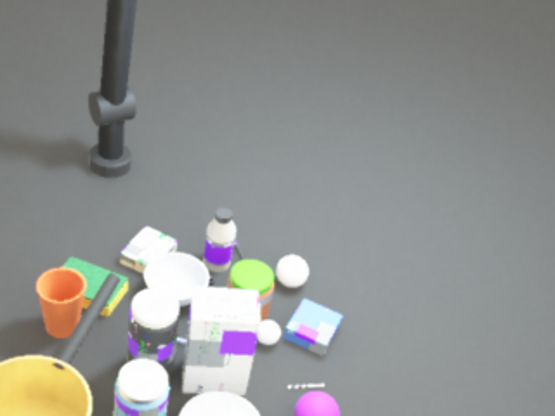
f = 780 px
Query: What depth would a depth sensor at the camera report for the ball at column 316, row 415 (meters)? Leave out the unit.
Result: 1.16
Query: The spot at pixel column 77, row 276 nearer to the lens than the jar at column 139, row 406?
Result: Nope
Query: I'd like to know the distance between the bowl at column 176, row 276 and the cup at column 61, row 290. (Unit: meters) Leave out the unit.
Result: 0.21
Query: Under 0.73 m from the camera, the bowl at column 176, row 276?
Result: Nope
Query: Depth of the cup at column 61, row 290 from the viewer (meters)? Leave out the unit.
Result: 1.27
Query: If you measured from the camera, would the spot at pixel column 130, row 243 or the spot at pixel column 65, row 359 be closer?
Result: spot at pixel column 65, row 359
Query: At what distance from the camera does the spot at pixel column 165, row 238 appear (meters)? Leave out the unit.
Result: 1.44
